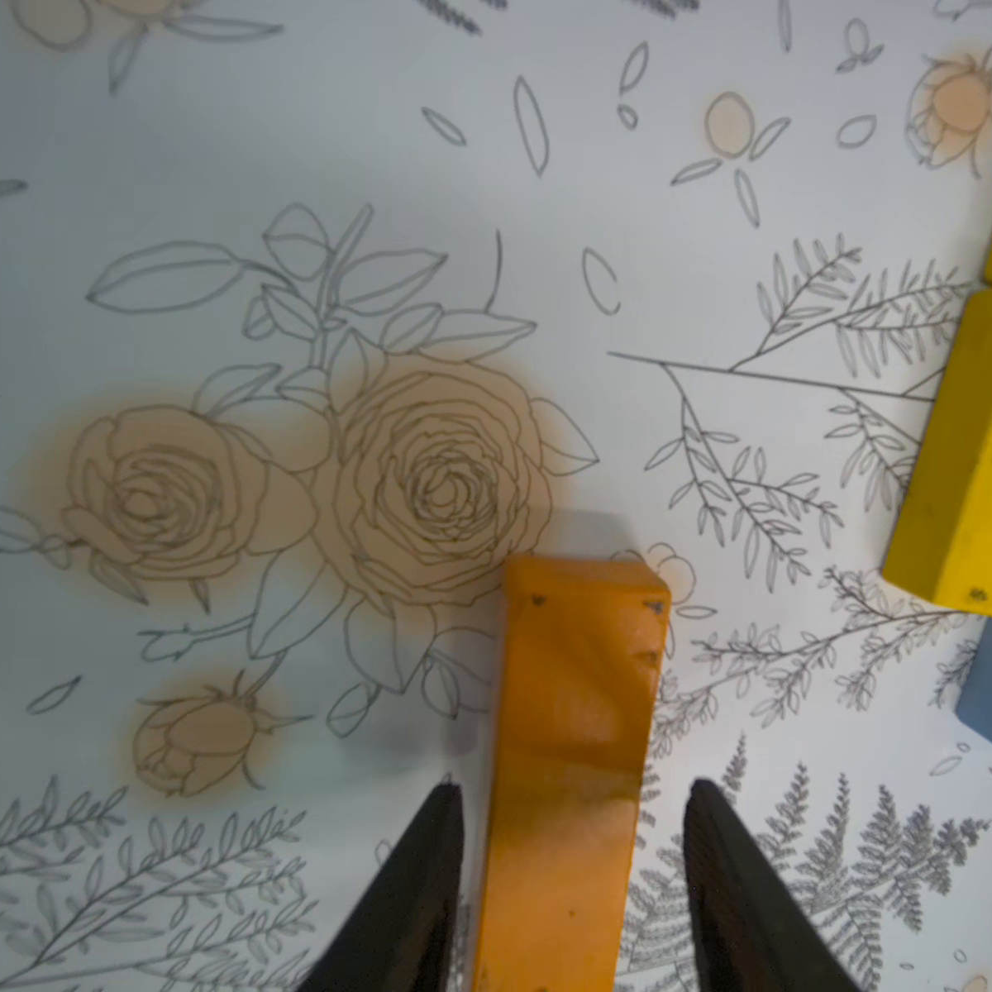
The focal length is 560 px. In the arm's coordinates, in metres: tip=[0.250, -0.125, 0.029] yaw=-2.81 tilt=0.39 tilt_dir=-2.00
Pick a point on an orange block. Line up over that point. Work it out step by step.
Orange block: pixel (574, 670)
Where the gripper would land: (563, 805)
Offset right in the picture ≈ 0.002 m
Offset up in the picture ≈ 0.022 m
Picture right, in the arm's axes = (cos(yaw), sin(yaw)) = (cos(-2.81), sin(-2.81)) = (-0.946, -0.326)
Picture up, in the arm's axes = (-sin(yaw), cos(yaw)) = (0.326, -0.946)
Move = offset right · picture right + offset up · picture up = 0.002 · (-0.946, -0.326) + 0.022 · (0.326, -0.946) = (0.005, -0.021) m
Target = tip + move = (0.250, -0.125) + (0.005, -0.021) = (0.255, -0.146) m
Length of the move = √(0.005² + (-0.021)²) = 0.022 m
Lined up before moving (within 0.02 m)? 0.022 ≥ 0.02, so no
